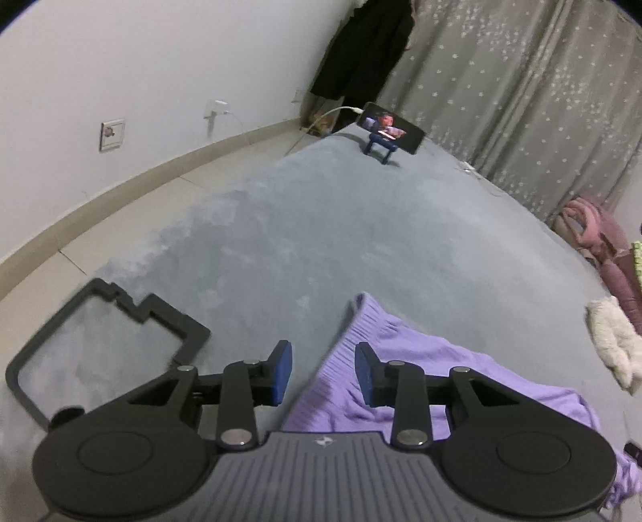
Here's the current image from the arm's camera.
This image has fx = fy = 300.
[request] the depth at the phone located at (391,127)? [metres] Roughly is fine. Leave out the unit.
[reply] 0.65
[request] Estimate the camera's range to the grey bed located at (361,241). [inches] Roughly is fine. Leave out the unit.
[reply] 13
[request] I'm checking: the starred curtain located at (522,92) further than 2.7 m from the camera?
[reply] no
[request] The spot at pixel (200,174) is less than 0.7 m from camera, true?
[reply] no
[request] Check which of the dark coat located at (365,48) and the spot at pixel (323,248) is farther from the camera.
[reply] dark coat located at (365,48)
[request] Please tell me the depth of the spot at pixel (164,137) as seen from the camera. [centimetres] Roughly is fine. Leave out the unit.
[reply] 87
